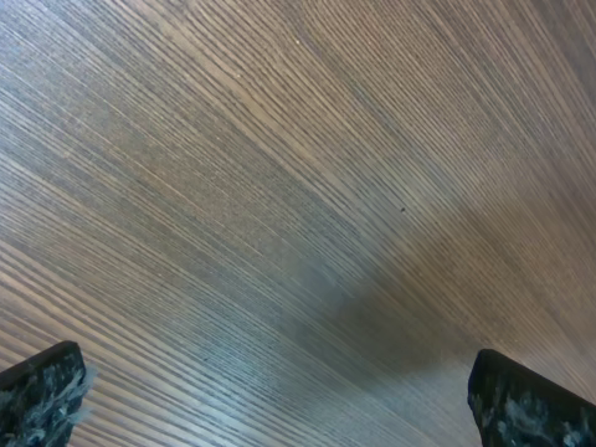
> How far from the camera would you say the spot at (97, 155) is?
19.1 cm
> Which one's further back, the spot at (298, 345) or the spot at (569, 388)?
The spot at (569, 388)
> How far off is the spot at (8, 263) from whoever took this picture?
19.8 cm
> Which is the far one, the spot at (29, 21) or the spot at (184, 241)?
The spot at (184, 241)
